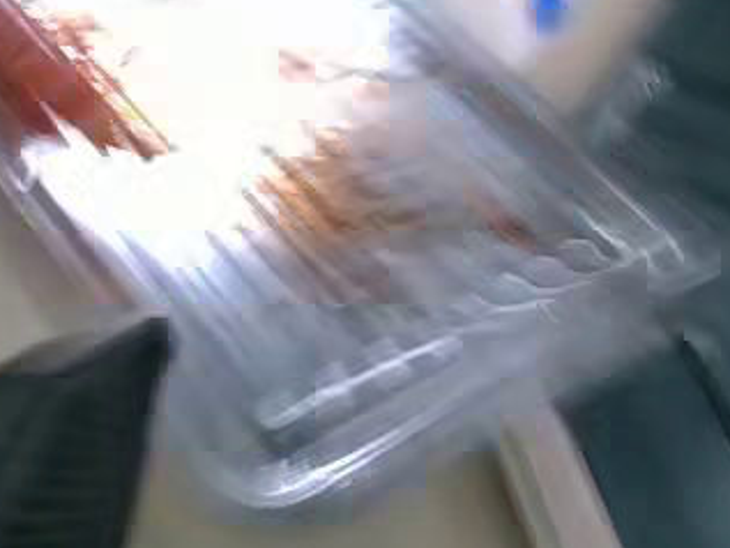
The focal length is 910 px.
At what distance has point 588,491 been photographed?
0.232 meters

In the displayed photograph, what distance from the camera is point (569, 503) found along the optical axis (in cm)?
23.4

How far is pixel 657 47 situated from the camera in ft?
0.906

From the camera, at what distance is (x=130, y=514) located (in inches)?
3.71
